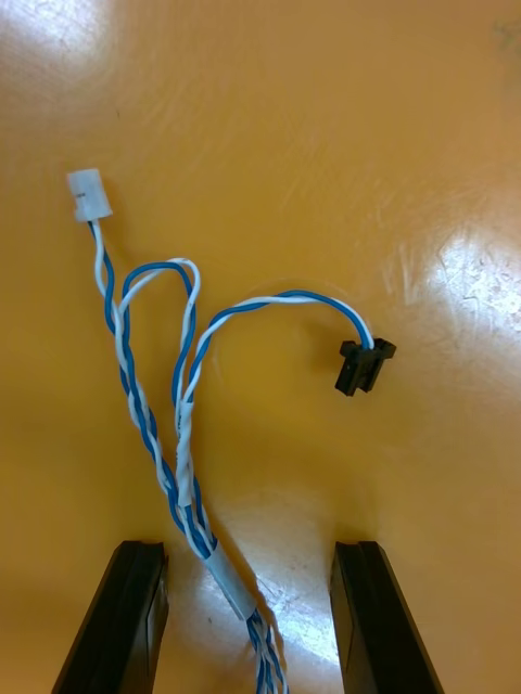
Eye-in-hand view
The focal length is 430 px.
Please report the distance between the lens and the point at [258, 578]. [mm]
104 mm

Find the depth of the point at [185, 377]. [mm]
90 mm

depth from camera for the point at [238, 240]
[mm]
83 mm

Quick one: depth of the point at [62, 47], in mm?
75 mm

Need depth of the point at [182, 427] from the camera. [mm]
92 mm

is the point at [47, 125] further away than 33 mm from cam
True or false?
true

I'm checking: the point at [43, 141] further than 50 mm from the camera? True or false?
true

How much is the distance from the point at [182, 427] to the point at [62, 47], in mm?
75 mm

